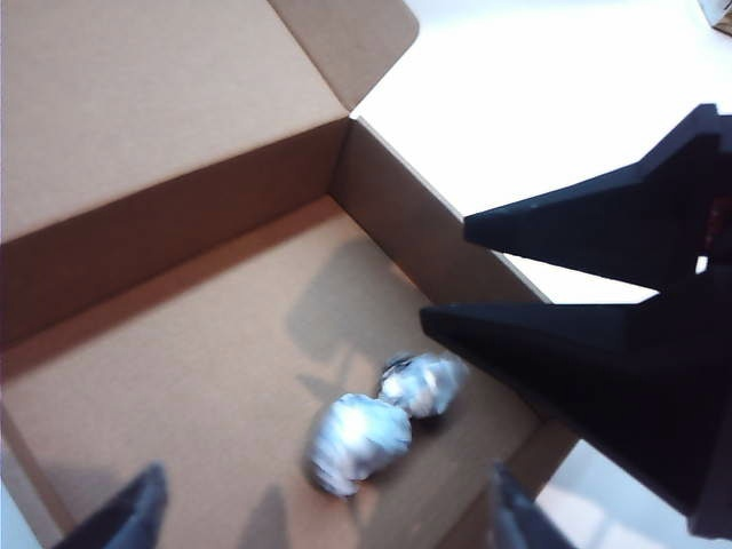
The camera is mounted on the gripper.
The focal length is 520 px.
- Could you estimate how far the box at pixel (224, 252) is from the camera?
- 27.5 cm
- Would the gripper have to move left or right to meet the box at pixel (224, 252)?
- left
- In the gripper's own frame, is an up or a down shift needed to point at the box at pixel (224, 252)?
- down
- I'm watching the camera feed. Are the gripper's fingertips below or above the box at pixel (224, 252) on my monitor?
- below
